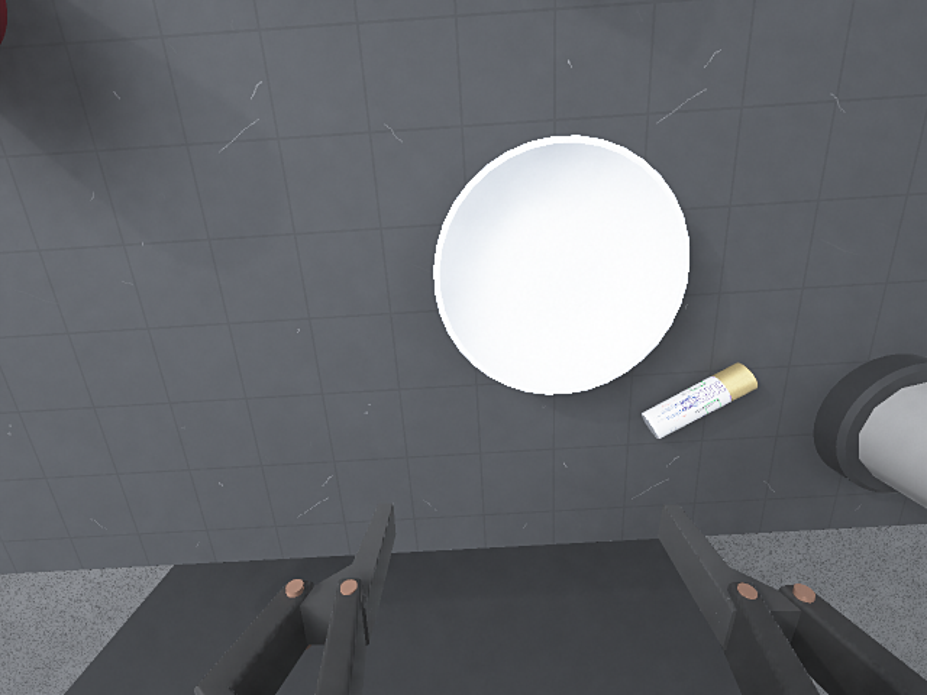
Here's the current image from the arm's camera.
The lateral shift required before the jaws line up with the bowl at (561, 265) is thirty-one millimetres to the right.
The lateral shift required before the jaws line up with the surface at (807, 326) is one hundred eighty-six millimetres to the right.
The lateral shift required before the jaws line up with the battery is one hundred eighteen millimetres to the right.
The lateral shift required before the jaws line up with the surface at (152, 424) is two hundred twenty-nine millimetres to the left.
The lateral shift required before the jaws line up with the surface at (742, 246) is one hundred thirty-six millimetres to the right.
Along where the gripper points, the separation between its tips and the battery is one hundred two millimetres.
The up/down offset of the bowl from the tool axis, in the end effector's frame, is seventy-nine millimetres up.
The gripper's remaining advance to be level with the bowl is one hundred fifteen millimetres.
